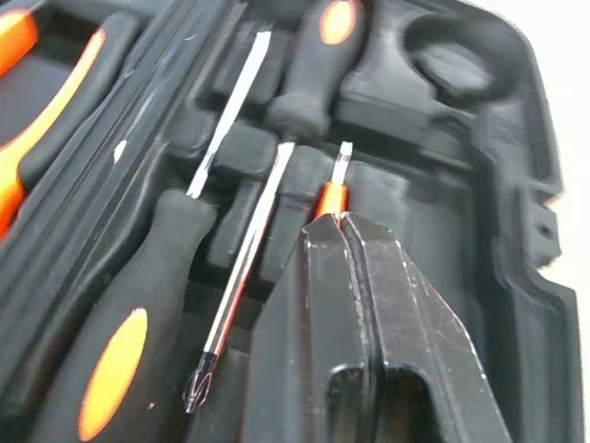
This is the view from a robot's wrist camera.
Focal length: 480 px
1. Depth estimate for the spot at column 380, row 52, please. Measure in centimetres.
19.0 centimetres
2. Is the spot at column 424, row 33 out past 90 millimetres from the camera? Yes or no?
yes
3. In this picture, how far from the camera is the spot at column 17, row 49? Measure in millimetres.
159 millimetres
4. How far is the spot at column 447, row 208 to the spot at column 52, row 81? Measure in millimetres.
142 millimetres
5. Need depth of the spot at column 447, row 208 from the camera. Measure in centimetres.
17.2 centimetres
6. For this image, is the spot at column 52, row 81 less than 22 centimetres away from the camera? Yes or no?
yes
